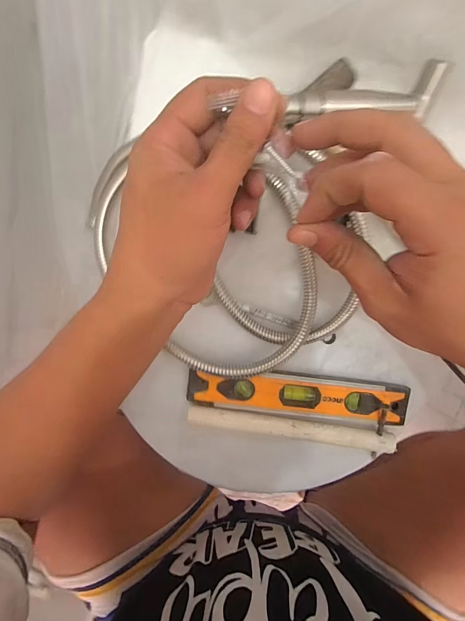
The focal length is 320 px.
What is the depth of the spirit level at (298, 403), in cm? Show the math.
Edges: (187, 385), (407, 409)
Physical size ≈ 21.9 cm
Size in the image = √((407 − 187)² + (409 − 385)²) = 221 px
Depth = focal length × physical size / size in the image = 320 × 21.9 / 221 = 31.7 cm
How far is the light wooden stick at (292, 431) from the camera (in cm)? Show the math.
Edges: (188, 414), (396, 445)
Physical size ≈ 20.6 cm
Size in the image = √((396 − 188)² + (445 − 414)²) = 210 px
Depth = focal length × physical size / size in the image = 320 × 20.6 / 210 = 31.4 cm
